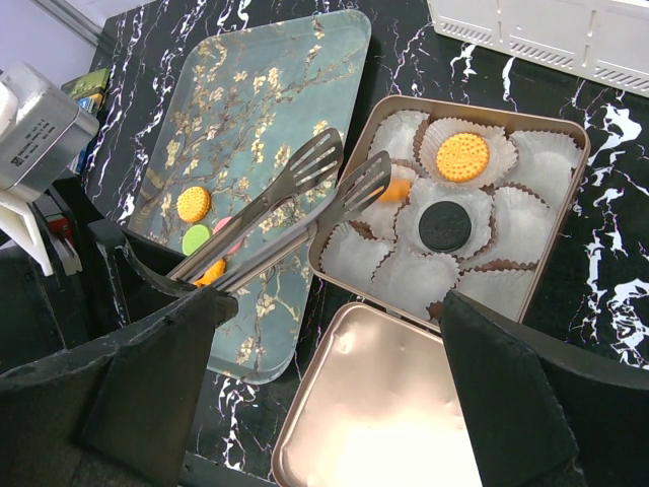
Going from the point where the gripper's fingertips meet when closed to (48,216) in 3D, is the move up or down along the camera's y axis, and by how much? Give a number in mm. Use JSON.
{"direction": "up", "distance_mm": 33}

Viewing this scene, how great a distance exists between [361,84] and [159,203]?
1.033 feet

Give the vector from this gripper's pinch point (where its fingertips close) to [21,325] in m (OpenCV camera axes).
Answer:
(-0.134, 0.015, 0.024)

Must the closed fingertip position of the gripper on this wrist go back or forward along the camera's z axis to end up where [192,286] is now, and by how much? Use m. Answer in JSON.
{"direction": "forward", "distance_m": 0.086}

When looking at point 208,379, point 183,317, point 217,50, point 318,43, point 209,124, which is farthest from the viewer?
point 217,50

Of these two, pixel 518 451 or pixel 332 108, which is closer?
pixel 518 451

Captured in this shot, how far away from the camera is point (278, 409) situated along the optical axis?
1.292 ft

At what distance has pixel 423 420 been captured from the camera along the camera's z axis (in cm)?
33.2

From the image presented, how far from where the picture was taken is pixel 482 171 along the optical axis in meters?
0.358

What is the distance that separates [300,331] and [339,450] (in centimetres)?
11.6

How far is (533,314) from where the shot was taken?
12.53 inches

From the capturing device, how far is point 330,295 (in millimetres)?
403

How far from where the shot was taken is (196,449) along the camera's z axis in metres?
0.422

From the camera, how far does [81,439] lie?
0.071 meters

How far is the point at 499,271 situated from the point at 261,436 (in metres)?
0.276

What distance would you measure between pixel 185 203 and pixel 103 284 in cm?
34.5

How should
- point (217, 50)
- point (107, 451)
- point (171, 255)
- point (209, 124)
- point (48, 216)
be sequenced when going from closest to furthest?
point (107, 451) → point (48, 216) → point (171, 255) → point (209, 124) → point (217, 50)

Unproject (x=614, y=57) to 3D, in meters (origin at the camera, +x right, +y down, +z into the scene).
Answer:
(0.227, -0.151, 0.312)

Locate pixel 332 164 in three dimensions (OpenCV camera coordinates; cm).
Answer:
(0.3, -5.9, 28.3)

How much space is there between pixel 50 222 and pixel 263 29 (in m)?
0.475

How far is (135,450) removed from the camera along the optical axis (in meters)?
0.090

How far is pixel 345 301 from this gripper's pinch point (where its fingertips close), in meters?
0.248

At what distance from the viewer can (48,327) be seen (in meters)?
0.180

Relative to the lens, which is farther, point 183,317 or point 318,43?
point 318,43

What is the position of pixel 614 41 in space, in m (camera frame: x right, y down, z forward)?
(0.217, -0.157, 0.299)

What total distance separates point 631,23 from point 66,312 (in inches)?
15.48

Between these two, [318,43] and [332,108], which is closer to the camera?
[332,108]
